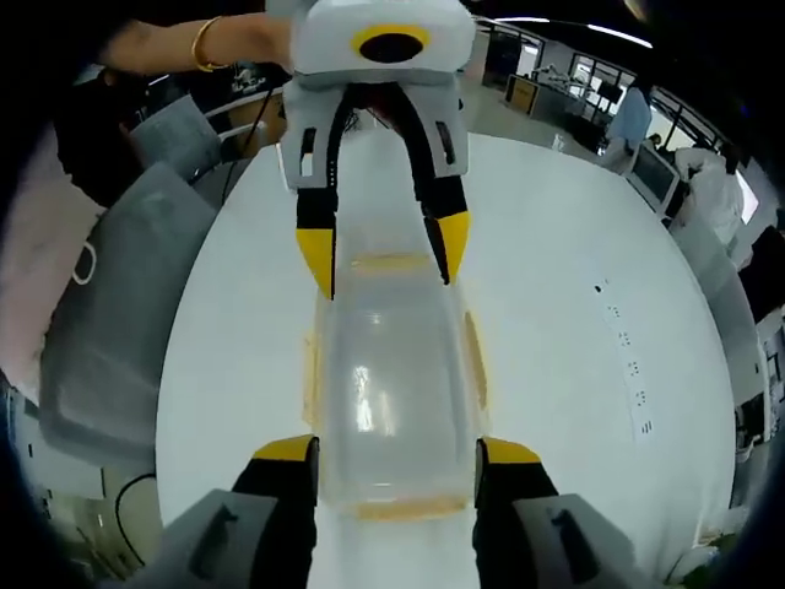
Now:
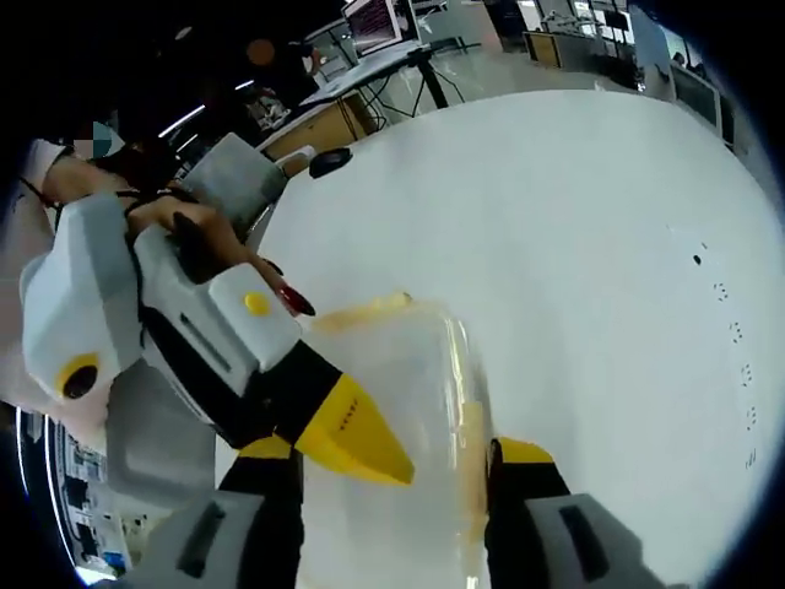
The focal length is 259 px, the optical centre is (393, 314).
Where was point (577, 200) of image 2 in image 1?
[513, 231]
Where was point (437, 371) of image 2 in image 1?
[402, 325]
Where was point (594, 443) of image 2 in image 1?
[516, 387]
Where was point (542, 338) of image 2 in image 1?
[479, 313]
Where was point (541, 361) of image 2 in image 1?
[477, 328]
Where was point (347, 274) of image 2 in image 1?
hidden
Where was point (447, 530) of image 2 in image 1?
[415, 452]
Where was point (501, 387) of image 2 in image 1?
[449, 341]
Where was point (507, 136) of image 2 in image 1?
[470, 170]
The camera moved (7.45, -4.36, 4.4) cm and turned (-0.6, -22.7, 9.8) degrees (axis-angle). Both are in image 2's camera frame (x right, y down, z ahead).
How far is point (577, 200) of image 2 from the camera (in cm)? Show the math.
Same point in image 1: (513, 231)
Lens distortion: too large to triangulate
Estimated depth: about 19.4 cm
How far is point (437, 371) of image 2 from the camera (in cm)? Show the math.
Same point in image 1: (402, 325)
Lens distortion: small
Corrected for the turn = (402, 325) rotated by (0.6, 22.7, -9.8) degrees = (513, 312)
Disparity in x = 513 - 437 = 76 px
Pixels from centre = 513 - 393 = 120 px
Depth = (focal length * move right - pixels from centre * move ahead) / disparity = (259 * 7.45 - 120 * 4.4) / 76 = (1929.55 - 528) / 76 = 1401.55 / 76 = 18.4 cm
